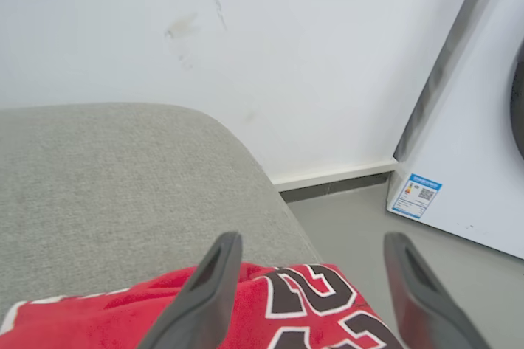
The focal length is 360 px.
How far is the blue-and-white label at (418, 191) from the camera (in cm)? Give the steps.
True size ≈ 10.3 cm
Opposite edges: (406, 215), (426, 178)
Apparent size = √((426 - 406)² + (215 - 178)²) = 42 px
Distance from the camera = focal length · true size / apparent size = 360 · 10.3 / 42 = 88.3 cm
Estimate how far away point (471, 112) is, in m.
0.677
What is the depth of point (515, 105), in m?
0.629
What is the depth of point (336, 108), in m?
0.698
